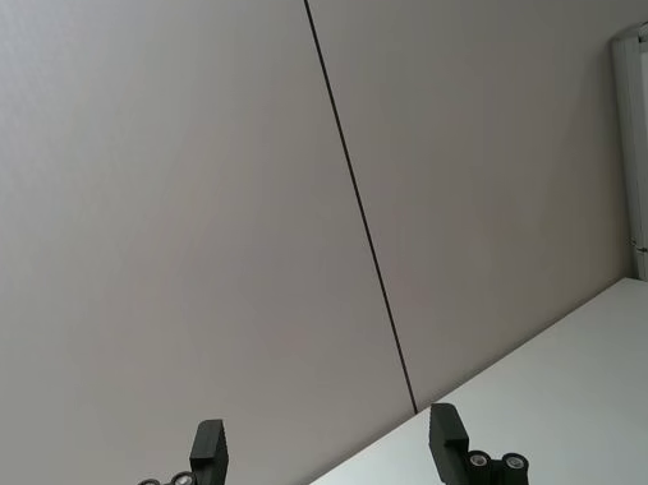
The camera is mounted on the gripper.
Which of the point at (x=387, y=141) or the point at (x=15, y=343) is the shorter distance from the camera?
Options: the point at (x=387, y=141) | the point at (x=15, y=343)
the point at (x=15, y=343)

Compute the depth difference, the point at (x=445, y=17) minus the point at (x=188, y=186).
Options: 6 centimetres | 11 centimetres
11 centimetres

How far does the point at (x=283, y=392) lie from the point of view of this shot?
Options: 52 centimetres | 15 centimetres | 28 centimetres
52 centimetres

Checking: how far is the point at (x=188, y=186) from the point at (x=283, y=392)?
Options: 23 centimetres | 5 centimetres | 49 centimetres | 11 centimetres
23 centimetres

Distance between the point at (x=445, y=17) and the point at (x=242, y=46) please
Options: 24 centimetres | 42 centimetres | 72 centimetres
24 centimetres

